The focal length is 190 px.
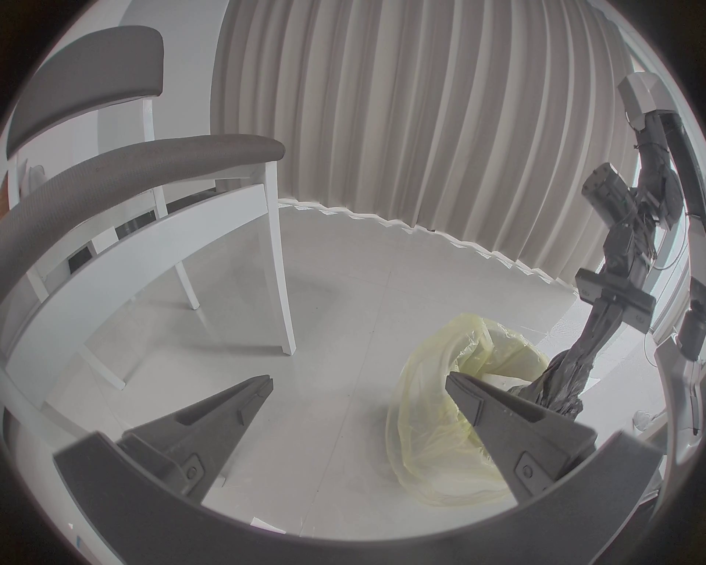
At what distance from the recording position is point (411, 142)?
37.45 inches

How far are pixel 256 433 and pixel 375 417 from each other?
25.1 cm

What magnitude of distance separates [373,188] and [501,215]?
2.839 ft

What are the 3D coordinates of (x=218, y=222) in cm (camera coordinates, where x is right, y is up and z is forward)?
(-13.1, 5.9, 15.8)

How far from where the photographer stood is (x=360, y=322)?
56.9 cm

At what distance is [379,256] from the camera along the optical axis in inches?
35.62

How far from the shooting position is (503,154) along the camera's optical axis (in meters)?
0.79

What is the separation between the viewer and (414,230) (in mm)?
1253

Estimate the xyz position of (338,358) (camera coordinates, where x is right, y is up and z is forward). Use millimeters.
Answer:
(-35, -194, 466)

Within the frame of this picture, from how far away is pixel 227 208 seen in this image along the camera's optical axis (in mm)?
163

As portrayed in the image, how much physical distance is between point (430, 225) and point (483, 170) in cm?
50.7

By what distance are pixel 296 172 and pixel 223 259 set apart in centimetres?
89.9

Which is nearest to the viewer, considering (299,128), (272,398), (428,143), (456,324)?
(456,324)

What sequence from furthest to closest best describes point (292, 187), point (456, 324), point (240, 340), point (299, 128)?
point (292, 187) > point (299, 128) > point (240, 340) > point (456, 324)

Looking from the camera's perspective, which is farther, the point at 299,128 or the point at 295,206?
the point at 295,206

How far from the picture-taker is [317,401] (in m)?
0.37

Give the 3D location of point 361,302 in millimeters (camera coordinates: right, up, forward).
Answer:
(30, -68, 638)

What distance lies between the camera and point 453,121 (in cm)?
81.2

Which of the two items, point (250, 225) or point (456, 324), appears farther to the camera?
point (250, 225)

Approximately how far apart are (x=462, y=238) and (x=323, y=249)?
942 mm

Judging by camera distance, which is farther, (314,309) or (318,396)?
(314,309)

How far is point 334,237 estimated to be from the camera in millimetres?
1016

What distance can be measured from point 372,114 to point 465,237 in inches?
38.83
